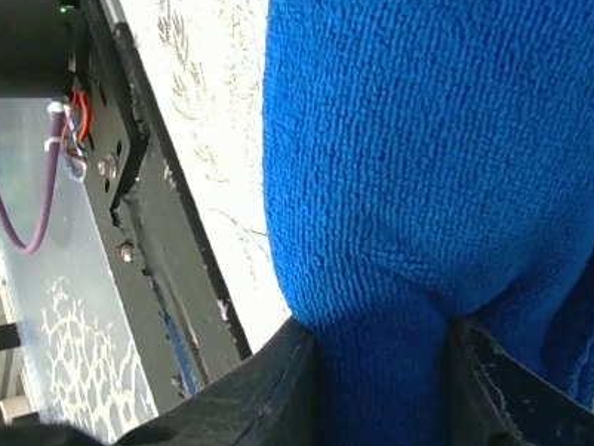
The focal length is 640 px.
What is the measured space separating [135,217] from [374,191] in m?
0.286

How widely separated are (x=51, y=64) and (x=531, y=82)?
1.108 ft

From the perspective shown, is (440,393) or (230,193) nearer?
(440,393)

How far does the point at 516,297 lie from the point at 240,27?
0.560 ft

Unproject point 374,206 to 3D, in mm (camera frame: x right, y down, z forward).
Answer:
(13, -3, 107)

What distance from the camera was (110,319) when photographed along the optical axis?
0.442 m

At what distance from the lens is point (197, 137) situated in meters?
0.298

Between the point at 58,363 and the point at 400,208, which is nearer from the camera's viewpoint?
the point at 400,208

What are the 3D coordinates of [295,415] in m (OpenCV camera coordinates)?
(0.000, 0.025, 0.083)

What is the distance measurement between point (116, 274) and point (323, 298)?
1.031 ft

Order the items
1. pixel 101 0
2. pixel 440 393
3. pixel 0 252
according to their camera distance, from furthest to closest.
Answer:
pixel 0 252
pixel 101 0
pixel 440 393

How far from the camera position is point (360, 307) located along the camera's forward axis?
0.368 ft

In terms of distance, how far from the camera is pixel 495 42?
0.095 meters

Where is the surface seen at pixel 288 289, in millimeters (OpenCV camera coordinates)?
(-1, 12, 121)

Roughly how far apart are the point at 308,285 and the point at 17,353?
2.400 ft

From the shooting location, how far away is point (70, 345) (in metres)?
0.554

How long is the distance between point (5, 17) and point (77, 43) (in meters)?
0.036

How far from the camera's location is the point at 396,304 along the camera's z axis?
0.366 feet

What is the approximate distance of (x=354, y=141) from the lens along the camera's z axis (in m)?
0.104

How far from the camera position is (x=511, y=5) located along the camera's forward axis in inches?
3.66

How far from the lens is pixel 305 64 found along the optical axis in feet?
0.349

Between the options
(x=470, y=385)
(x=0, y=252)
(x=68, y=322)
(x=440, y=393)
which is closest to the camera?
(x=470, y=385)

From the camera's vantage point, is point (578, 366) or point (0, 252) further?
point (0, 252)
